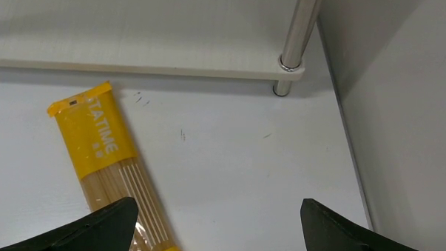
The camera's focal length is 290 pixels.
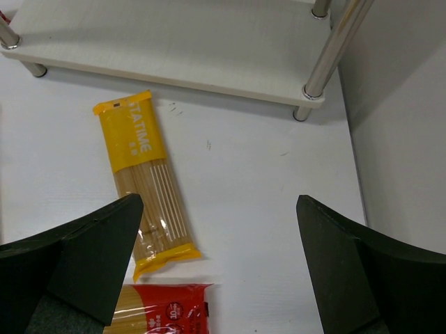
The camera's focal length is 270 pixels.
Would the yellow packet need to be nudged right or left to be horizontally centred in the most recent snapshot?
right

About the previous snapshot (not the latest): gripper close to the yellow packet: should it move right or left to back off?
right

